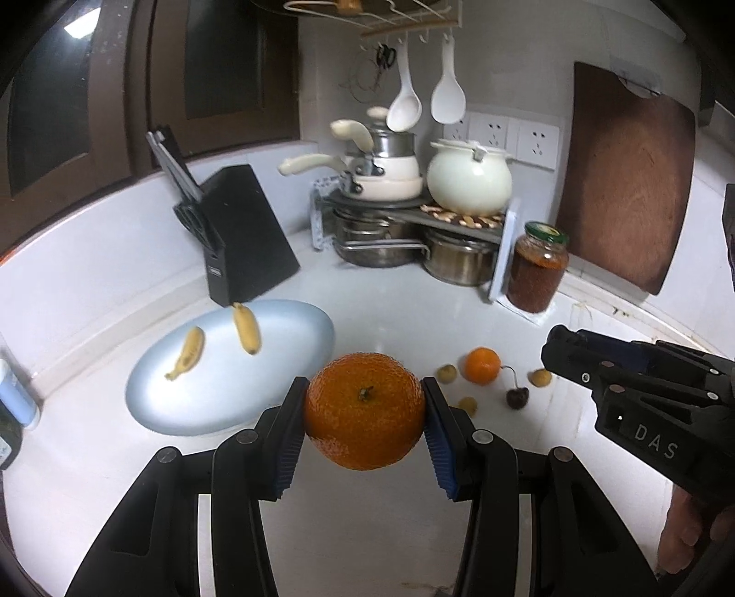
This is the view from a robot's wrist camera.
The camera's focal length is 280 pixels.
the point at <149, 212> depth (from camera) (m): 0.351
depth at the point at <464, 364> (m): 0.329
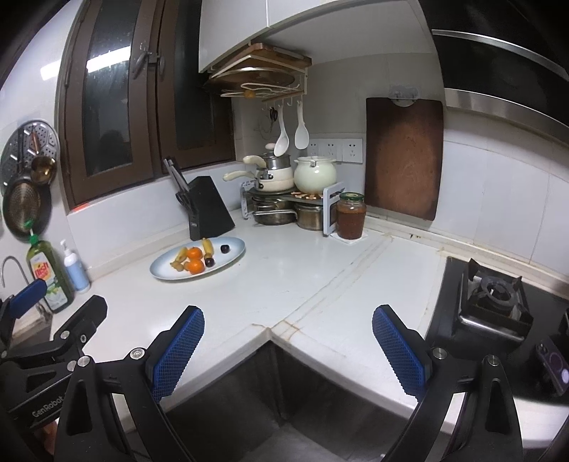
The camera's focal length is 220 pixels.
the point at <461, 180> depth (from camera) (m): 0.504
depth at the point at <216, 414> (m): 0.371
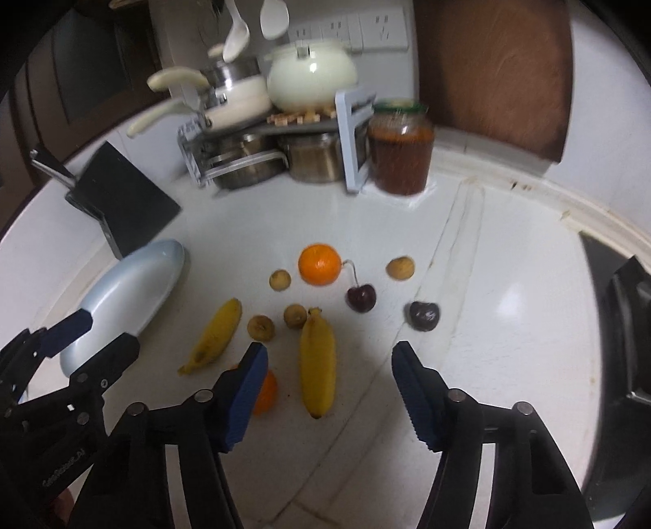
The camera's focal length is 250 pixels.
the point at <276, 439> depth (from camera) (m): 0.173
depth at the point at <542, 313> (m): 0.204
